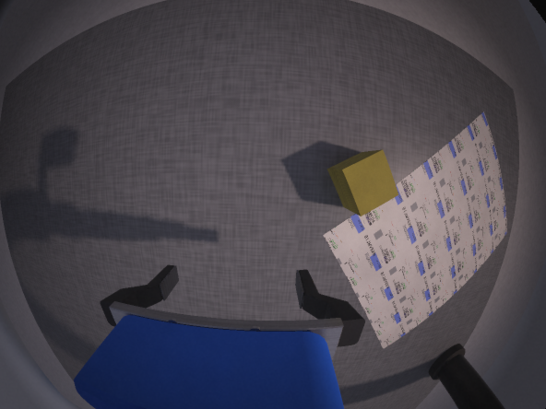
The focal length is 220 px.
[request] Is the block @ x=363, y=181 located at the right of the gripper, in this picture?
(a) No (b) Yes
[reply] (b) Yes
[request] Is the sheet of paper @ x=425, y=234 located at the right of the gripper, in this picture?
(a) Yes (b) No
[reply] (a) Yes
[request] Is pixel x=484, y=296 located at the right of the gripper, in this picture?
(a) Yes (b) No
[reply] (a) Yes
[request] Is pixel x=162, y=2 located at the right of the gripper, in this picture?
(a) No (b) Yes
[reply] (a) No
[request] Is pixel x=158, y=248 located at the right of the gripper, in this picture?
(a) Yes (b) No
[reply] (b) No
